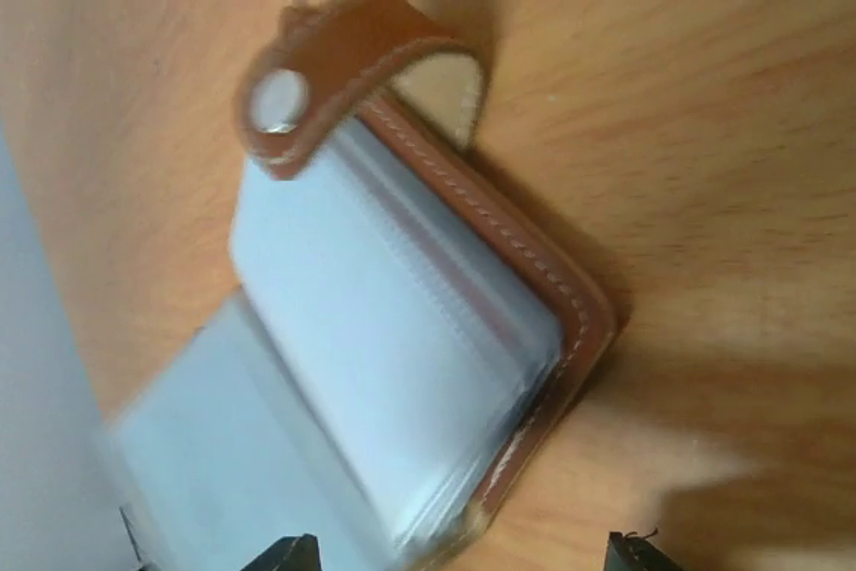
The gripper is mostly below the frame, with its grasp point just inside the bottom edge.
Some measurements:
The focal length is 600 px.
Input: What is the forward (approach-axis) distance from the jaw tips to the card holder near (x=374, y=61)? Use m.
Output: 0.022
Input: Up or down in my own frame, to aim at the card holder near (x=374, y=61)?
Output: up
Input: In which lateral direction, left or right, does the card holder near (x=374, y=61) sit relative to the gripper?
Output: left
